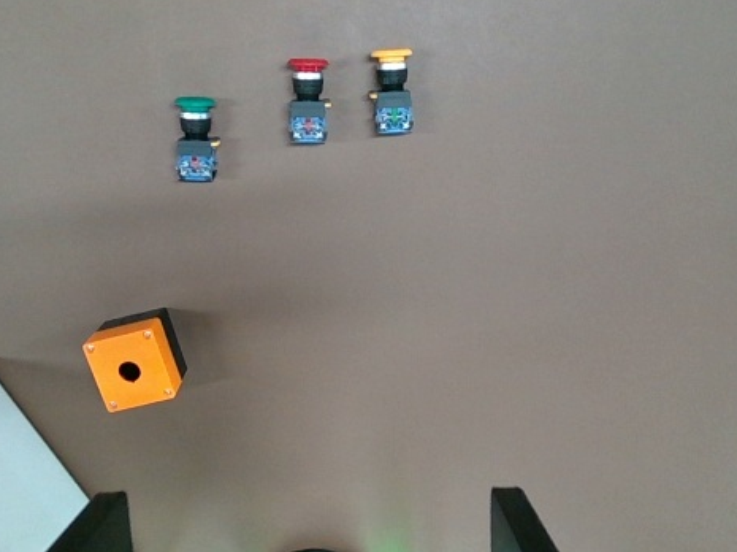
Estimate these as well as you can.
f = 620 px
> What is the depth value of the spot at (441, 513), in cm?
75.2 cm
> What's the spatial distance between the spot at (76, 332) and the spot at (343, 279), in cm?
29.2 cm
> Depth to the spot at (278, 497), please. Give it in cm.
72.8 cm
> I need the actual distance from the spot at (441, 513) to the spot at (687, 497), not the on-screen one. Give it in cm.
30.9 cm
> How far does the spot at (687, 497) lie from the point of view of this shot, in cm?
77.0 cm
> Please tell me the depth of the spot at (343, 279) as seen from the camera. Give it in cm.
65.4 cm
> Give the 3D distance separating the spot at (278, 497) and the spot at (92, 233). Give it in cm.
37.0 cm
